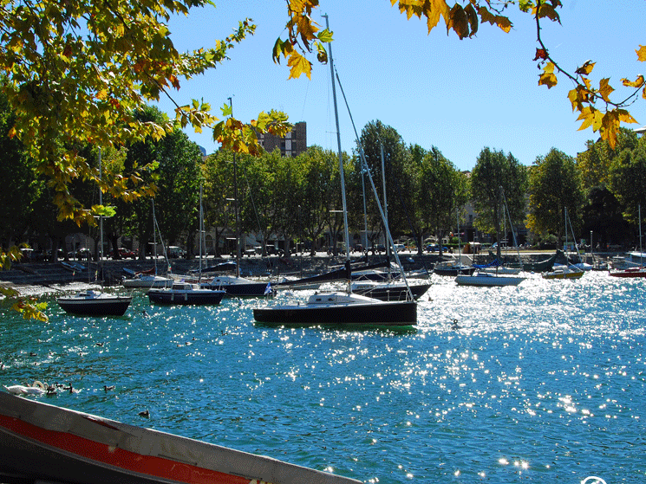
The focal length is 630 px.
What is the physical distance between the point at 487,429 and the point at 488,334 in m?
16.8

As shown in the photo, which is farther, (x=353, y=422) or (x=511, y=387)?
(x=511, y=387)

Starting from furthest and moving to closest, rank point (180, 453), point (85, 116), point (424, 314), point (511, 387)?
point (424, 314) → point (511, 387) → point (85, 116) → point (180, 453)

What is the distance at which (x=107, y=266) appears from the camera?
68.7 meters

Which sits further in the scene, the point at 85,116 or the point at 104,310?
the point at 104,310

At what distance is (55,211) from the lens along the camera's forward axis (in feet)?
202

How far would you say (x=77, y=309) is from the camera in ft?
126

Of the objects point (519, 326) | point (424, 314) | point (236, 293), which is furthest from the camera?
point (236, 293)

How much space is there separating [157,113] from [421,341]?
46.5 metres

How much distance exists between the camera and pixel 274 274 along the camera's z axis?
76141 mm

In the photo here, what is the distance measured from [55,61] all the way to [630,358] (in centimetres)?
2280

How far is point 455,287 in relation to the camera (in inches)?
2485

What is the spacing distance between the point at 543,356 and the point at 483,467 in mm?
13651

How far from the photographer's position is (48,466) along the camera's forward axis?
7.29 metres

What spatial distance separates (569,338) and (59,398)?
73.2 ft

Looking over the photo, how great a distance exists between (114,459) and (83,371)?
15.4 metres

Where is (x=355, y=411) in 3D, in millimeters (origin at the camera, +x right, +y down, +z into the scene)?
(858, 4425, 16310)

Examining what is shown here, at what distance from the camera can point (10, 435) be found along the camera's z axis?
7.14 metres

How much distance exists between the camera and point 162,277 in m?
59.6

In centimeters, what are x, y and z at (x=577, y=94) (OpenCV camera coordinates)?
(178, -103, 445)

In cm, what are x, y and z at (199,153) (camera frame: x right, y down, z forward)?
(-1484, -1056, 7606)

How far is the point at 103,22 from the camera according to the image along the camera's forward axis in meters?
8.70

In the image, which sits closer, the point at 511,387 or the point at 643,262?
the point at 511,387
